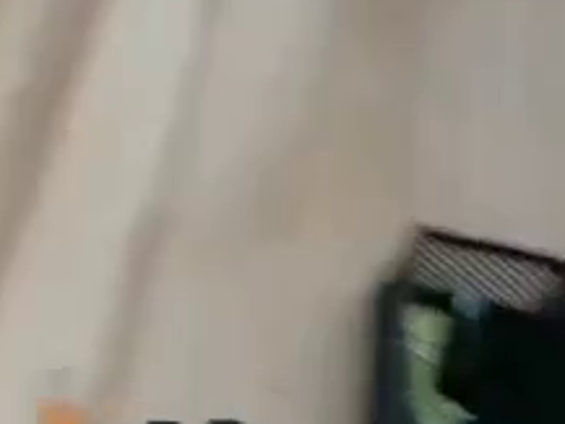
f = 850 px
1. the depth at pixel [220, 274], in millimeters? Number only.
299
2. Distance, pixel [410, 139] to pixel [165, 342], in millimeters? Number only.
144
3. Okay, pixel [397, 128] versus pixel [243, 235]: which one's closer to the camera?
pixel [243, 235]
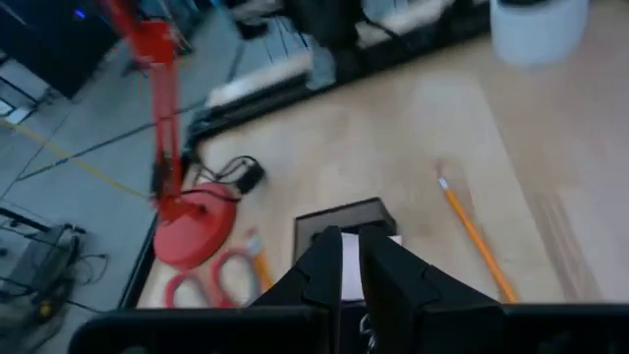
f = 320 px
4. the depth at pixel [185, 77], in millimeters? Number only.
3274
5. Distance, pixel [75, 118] to pixel [51, 110], in millimeters? Number only.
1292
6. Okay, pixel [475, 19] versus pixel [18, 284]: which one's closer to the camera?
pixel [475, 19]
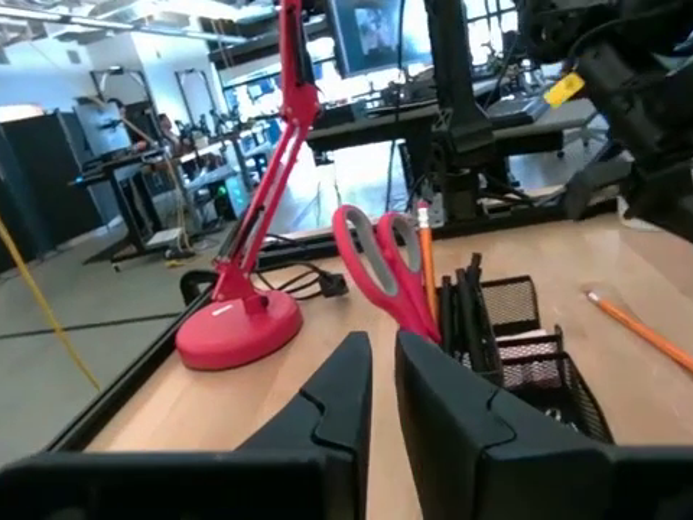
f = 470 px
7. the depth at pixel [511, 386], in millimeters? Number only.
327
8. Distance, pixel [0, 384] to pixel [348, 110], in millimeters? Number only.
2465
9. Okay, pixel [32, 55] versus pixel [0, 384]: which one's closer to the camera?
pixel [0, 384]
